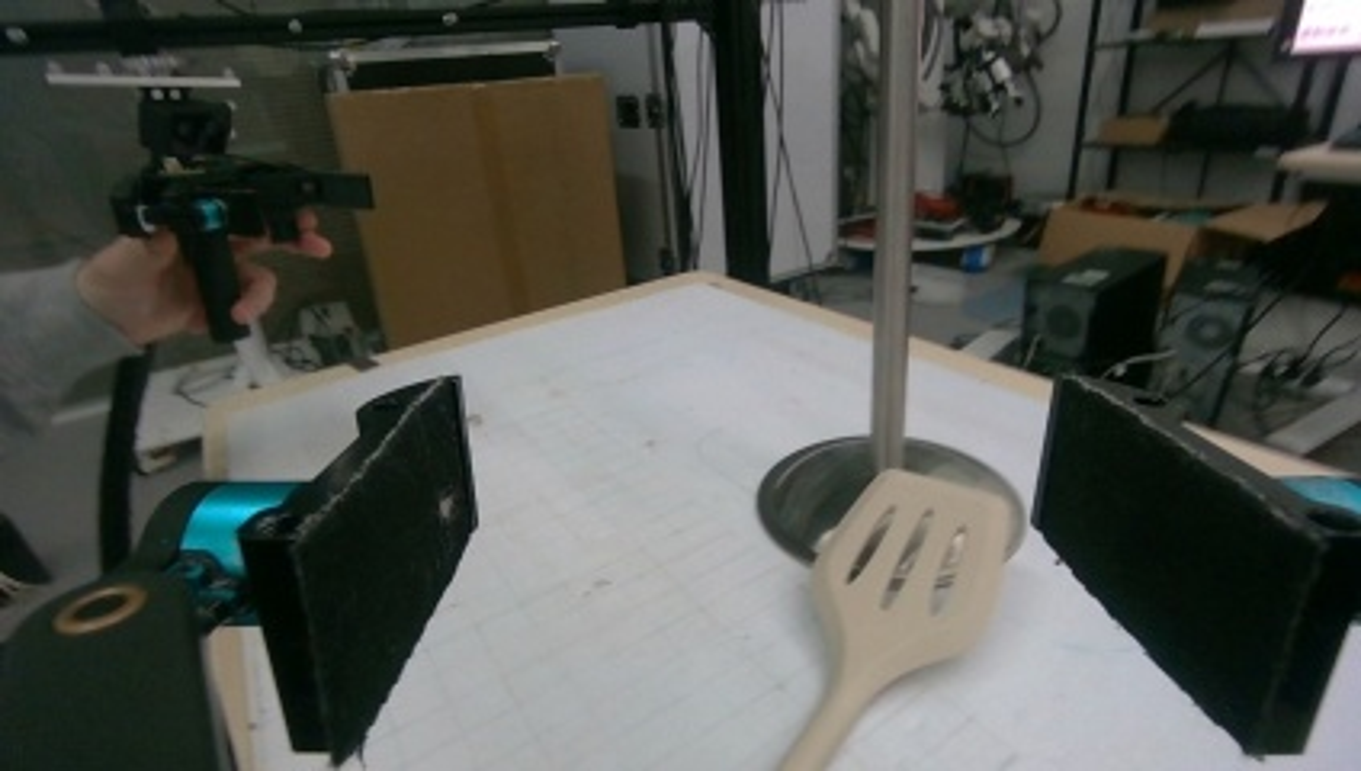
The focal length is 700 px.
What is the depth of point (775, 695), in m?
0.289
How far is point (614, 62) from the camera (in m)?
2.272
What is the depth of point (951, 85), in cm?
321.0
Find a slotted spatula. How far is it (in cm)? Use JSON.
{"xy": [913, 554], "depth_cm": 32.5}
